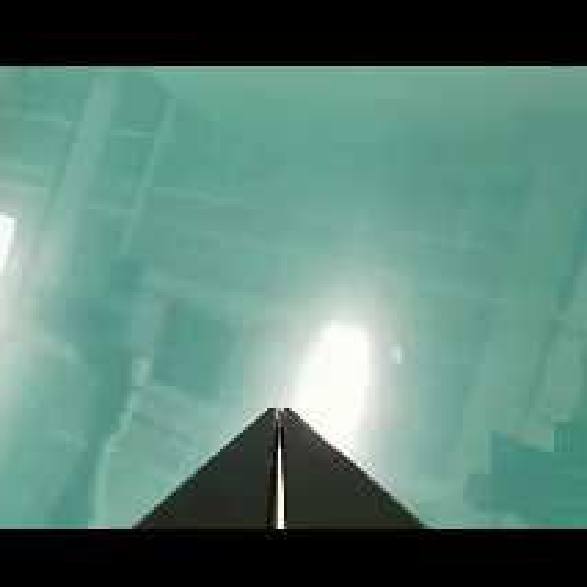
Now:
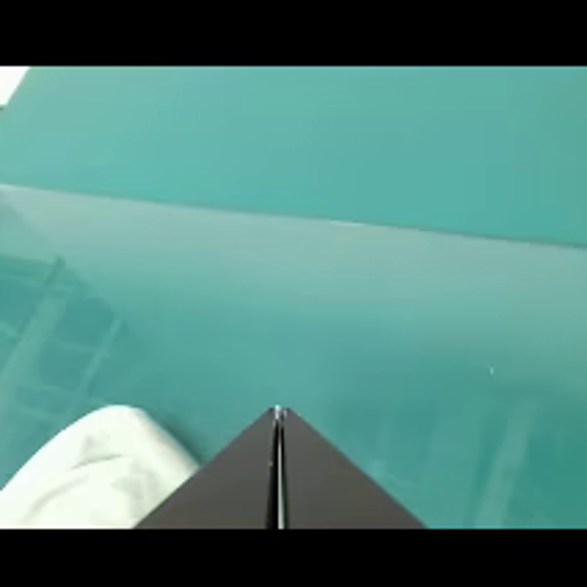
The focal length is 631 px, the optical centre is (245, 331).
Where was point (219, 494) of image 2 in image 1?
on the gripper
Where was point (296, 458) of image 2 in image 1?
on the gripper
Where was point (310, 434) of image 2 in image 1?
on the gripper
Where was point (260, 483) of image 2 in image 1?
on the gripper
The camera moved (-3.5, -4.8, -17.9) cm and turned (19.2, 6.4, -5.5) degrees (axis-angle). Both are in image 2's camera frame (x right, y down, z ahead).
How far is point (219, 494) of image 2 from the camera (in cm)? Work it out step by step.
Match in image 1: it moves with the camera, so can't triangulate
Depth ≈ 11.5 cm
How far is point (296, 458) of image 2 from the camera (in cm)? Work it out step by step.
Match in image 1: it moves with the camera, so can't triangulate
Depth ≈ 13.4 cm
